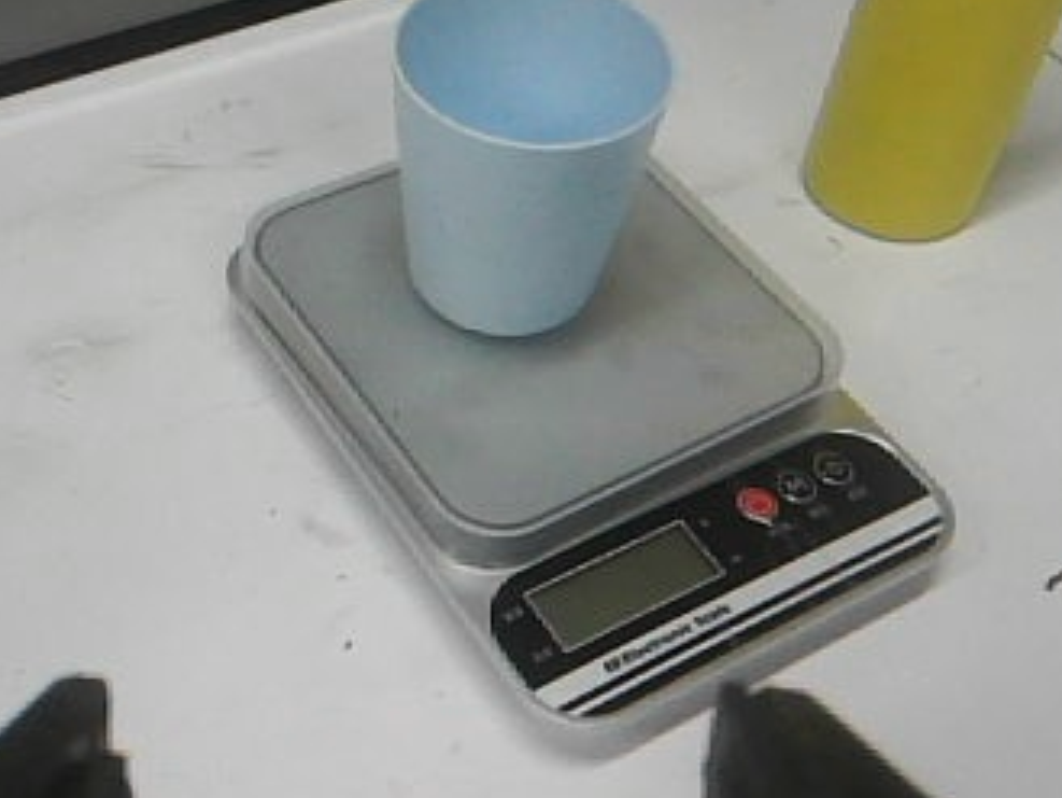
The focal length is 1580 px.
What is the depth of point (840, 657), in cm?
44.4
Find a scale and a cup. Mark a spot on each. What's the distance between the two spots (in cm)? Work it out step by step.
Scale: pixel (650, 499), depth: about 44.6 cm
Cup: pixel (537, 79), depth: about 45.2 cm
Difference across the image: about 12.4 cm
Depth difference = 45.2 - 44.6 = 0.6 cm
Total distance = sqrt(difference across the image^2 + depth difference^2) = sqrt(12.4^2 + 0.6^2) = 12.4 cm
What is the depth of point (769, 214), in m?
0.57
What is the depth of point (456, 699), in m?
0.43
